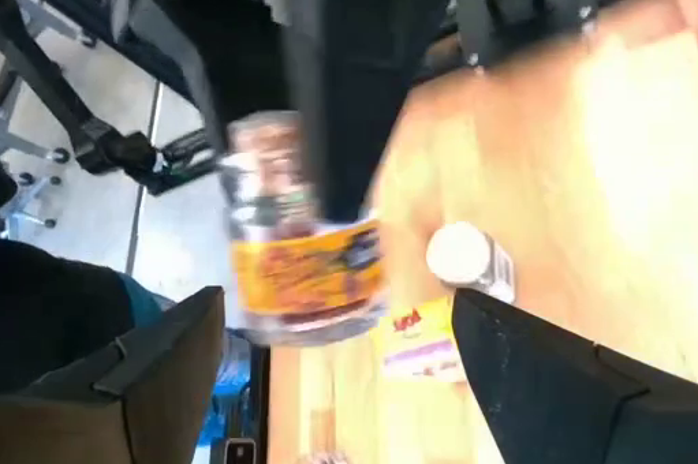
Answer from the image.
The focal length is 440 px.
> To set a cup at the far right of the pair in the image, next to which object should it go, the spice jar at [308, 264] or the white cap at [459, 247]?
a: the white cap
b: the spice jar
a
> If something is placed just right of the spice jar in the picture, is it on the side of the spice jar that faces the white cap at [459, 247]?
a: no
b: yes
b
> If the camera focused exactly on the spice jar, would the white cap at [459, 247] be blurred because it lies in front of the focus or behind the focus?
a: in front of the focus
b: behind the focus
b
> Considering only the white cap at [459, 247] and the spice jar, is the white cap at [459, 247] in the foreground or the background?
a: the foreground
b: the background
b
